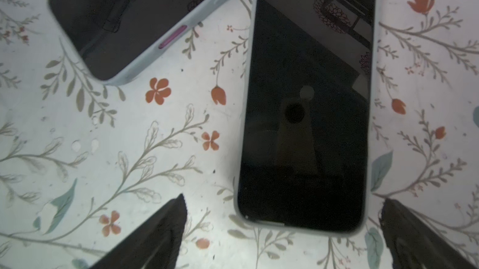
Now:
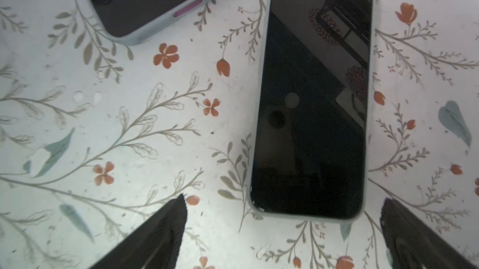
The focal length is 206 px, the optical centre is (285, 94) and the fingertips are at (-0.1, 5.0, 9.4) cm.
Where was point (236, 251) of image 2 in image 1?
out of view
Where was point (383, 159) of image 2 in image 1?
[410, 177]
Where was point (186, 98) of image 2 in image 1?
[183, 134]
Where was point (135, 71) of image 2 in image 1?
[129, 112]
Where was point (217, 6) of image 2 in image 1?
[205, 29]
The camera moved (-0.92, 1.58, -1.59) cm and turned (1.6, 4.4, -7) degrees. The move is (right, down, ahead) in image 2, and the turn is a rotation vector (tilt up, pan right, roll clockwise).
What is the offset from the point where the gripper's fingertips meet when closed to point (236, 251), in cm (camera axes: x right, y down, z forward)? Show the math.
Same point in image 1: out of view, so can't triangulate
Depth by eye: about 12.8 cm
Right of the camera: about -3.1 cm
Down from the camera: about 9.2 cm
From the fingertips = (right, down, depth) - fingertips = (-3.1, 9.2, 12.8) - (-0.1, 5.0, 9.4) = (-3.0, 4.2, 3.4) cm
Between the fingers? no
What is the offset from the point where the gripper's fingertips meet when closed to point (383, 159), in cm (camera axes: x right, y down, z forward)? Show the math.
Same point in image 1: (410, 177)
Lens distortion: small
With the camera's turn undone = (410, 177) rotated by (-1.6, -4.4, 7) degrees = (380, 194)
Disparity in y = 194 - 159 = 35 px
Pixels from centre = 194 - 94 = 100 px
Depth = (focal length * move down - pixels from centre * move ahead) / disparity = (206 * 1.58 - 100 * (-1.59)) / 35 = (325.48 - (-159)) / 35 = 484.48 / 35 = 13.8 cm
Right of the camera: about 6.6 cm
Down from the camera: about 4.1 cm
From the fingertips = (right, down, depth) - fingertips = (6.6, 4.1, 13.8) - (-0.1, 5.0, 9.4) = (6.7, -0.9, 4.4) cm
Between the fingers? no
